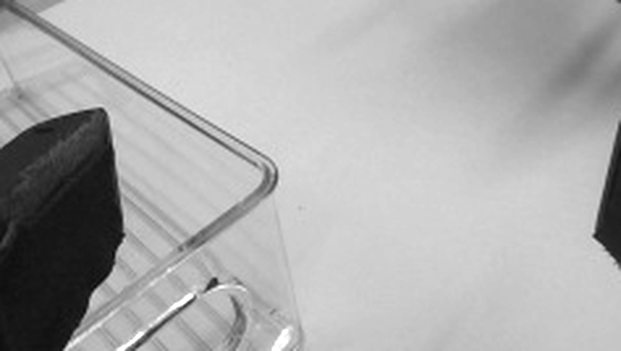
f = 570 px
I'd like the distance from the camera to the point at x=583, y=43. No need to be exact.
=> ~29 cm.
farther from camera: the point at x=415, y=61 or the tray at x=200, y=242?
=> The point at x=415, y=61.
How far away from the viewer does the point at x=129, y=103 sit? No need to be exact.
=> ~19 cm.
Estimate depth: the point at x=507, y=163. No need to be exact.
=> ~23 cm.
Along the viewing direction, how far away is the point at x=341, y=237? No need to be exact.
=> ~22 cm.
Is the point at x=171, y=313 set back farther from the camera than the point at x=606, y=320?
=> Nope.
